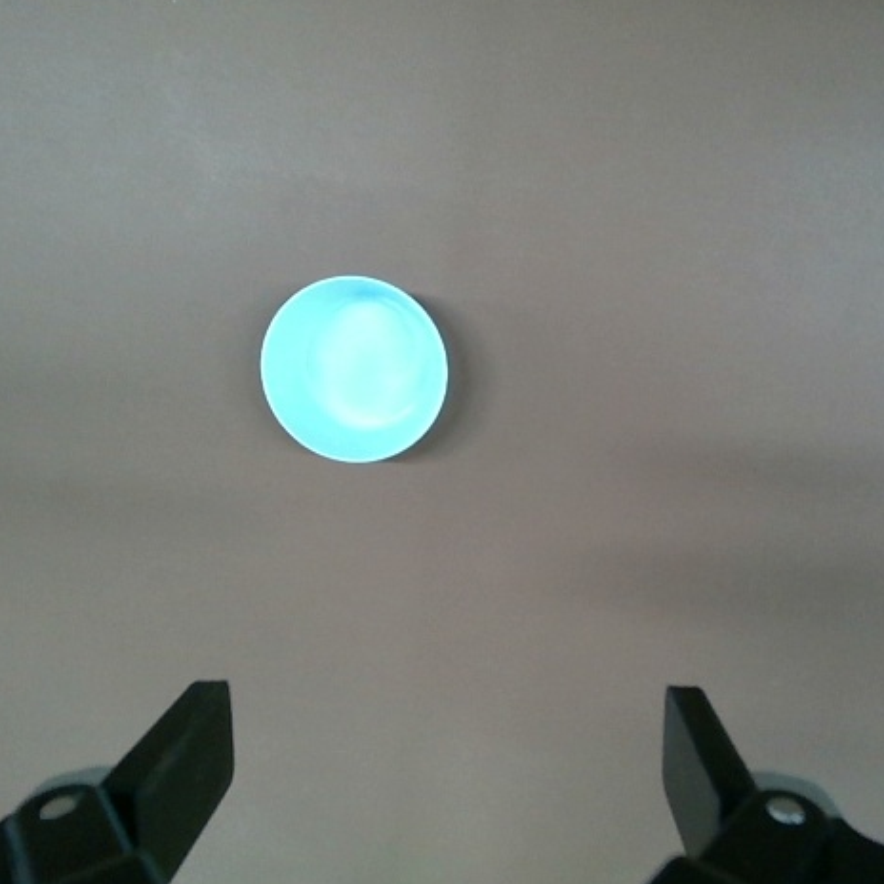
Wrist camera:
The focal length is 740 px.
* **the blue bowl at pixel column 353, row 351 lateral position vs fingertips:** left by 89 mm
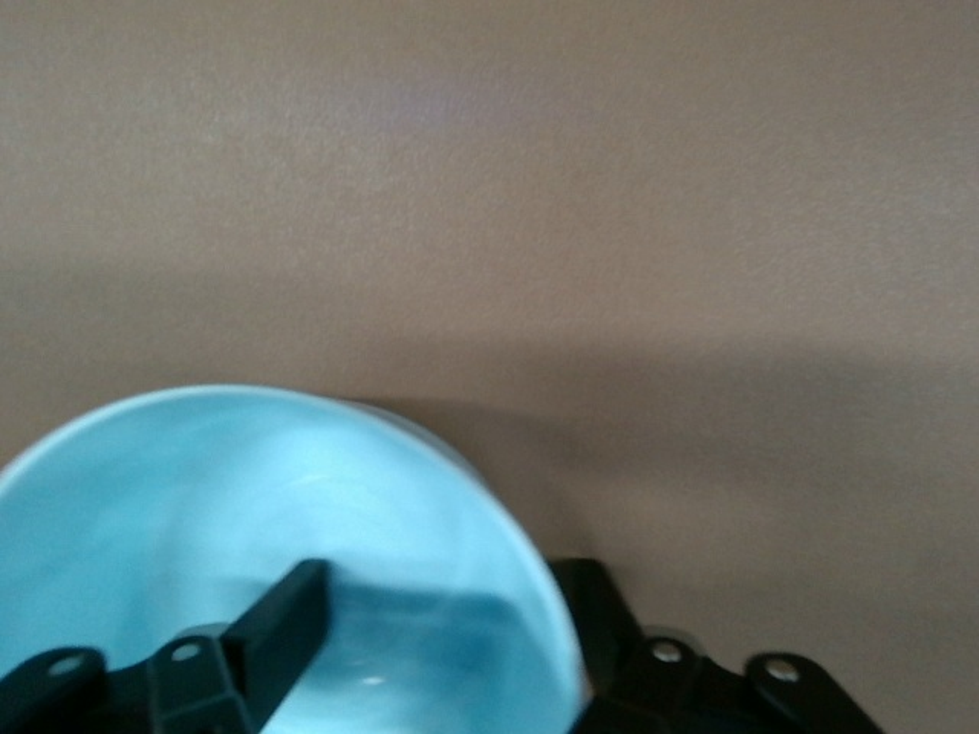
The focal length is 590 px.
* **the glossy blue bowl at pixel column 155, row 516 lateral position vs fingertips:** left by 69 mm
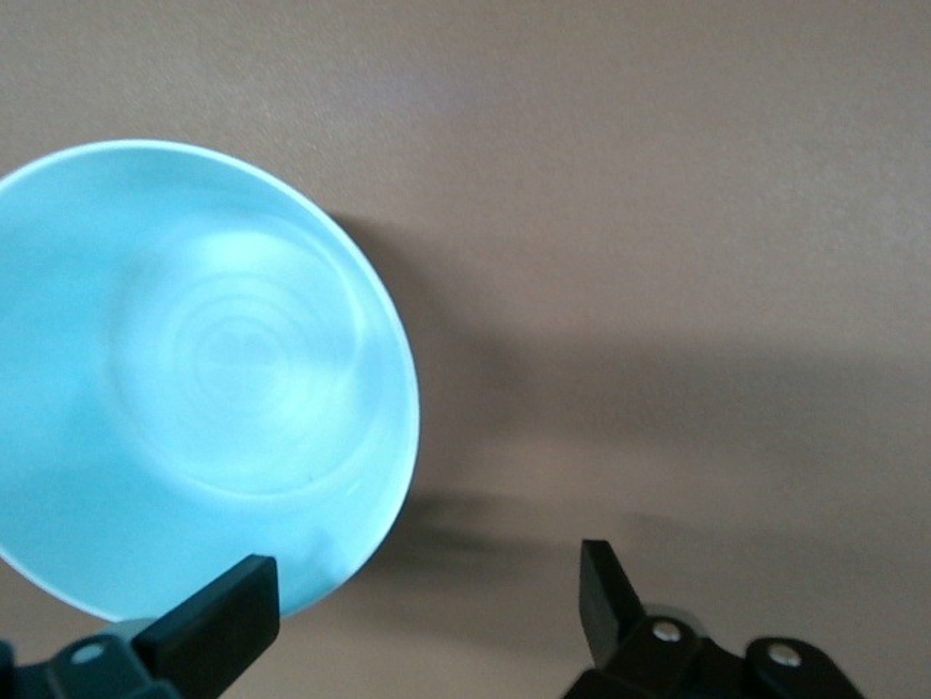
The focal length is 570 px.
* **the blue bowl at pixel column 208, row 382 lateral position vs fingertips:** left by 70 mm
